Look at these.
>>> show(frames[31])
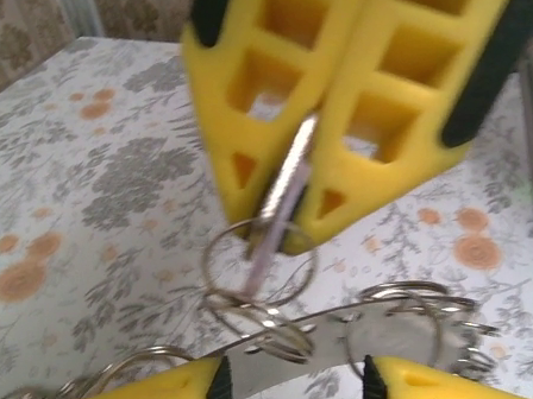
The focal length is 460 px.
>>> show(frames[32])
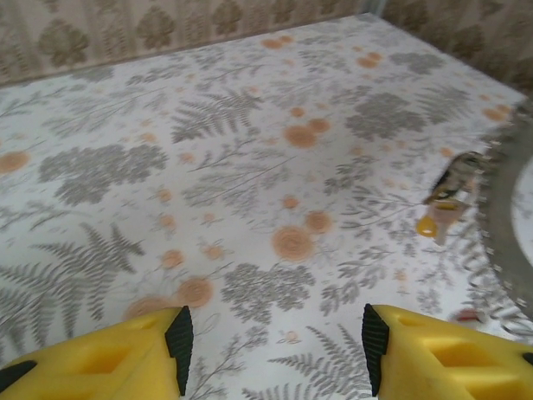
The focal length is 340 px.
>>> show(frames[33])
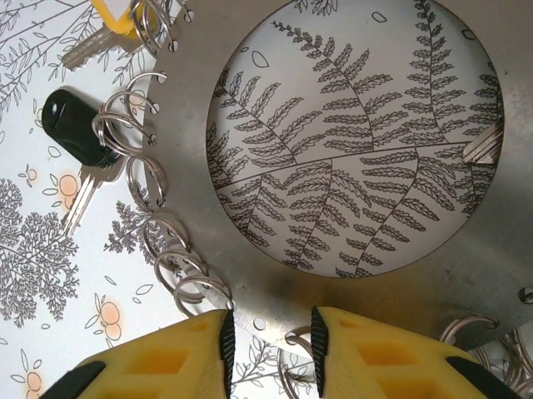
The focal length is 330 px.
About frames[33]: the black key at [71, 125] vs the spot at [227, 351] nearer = spot at [227, 351]
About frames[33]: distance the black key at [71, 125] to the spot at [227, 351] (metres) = 0.11
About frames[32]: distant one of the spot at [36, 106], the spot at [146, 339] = spot at [36, 106]
